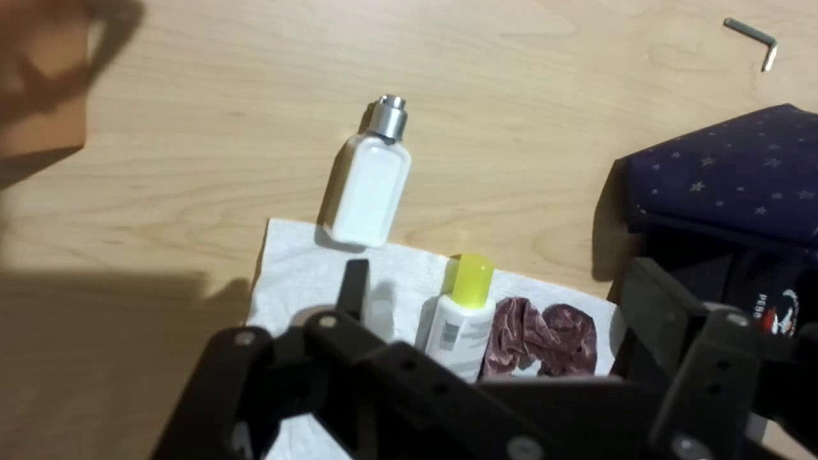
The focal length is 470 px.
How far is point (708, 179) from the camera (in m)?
0.28
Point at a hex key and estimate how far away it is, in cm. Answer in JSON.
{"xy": [754, 33], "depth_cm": 33.8}
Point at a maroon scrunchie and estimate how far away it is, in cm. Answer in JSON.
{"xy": [543, 335], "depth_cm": 31.1}
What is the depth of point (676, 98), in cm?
33.0
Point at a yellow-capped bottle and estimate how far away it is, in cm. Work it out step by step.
Pixel: (463, 319)
Edge pixels: (436, 307), (491, 323)
Size in the image = sqrt((491 - 436)^2 + (323 - 307)^2) = 57 px
True size: about 3.6 cm
Depth = focal length * true size / size in the image = 470 * 3.6 / 57 = 29.7 cm
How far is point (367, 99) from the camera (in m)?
0.25
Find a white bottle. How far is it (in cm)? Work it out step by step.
Pixel: (374, 185)
Edge pixels: (347, 245), (393, 96)
Size in the image = sqrt((393 - 347)^2 + (245 - 96)^2) = 156 px
True size: about 8.2 cm
Depth = focal length * true size / size in the image = 470 * 8.2 / 156 = 24.7 cm
